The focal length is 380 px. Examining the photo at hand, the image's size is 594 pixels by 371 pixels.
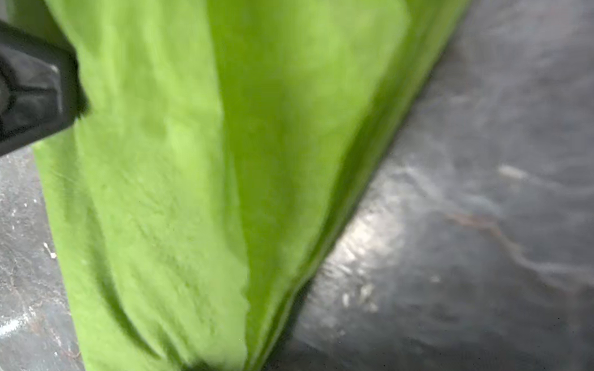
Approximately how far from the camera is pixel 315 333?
0.08 meters

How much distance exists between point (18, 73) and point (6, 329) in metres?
0.18

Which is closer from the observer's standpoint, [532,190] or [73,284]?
[532,190]

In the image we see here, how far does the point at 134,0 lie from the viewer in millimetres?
63

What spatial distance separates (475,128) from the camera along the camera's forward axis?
0.188 ft

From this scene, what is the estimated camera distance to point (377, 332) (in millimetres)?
71

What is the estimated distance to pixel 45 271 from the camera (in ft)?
0.43

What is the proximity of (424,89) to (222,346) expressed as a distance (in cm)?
6.1

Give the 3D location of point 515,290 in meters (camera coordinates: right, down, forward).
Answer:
(0.028, 0.013, 0.060)

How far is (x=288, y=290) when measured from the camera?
0.241 ft

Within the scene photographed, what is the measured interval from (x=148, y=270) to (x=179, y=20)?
5.4 centimetres

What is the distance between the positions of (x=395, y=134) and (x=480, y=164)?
0.037 feet

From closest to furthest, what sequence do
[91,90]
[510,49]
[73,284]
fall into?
[510,49] < [91,90] < [73,284]

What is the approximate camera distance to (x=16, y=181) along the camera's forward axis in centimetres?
12.7

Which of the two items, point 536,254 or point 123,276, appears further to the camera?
point 123,276

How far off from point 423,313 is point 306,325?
22mm

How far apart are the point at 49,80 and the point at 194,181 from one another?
37 mm

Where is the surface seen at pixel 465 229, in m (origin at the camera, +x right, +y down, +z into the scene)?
(0.022, 0.006, 0.061)

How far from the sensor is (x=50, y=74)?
0.223 ft

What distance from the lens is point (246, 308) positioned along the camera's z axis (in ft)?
0.25

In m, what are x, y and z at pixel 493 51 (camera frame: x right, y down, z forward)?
(0.023, -0.015, 0.054)

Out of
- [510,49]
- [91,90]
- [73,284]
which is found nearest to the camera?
[510,49]
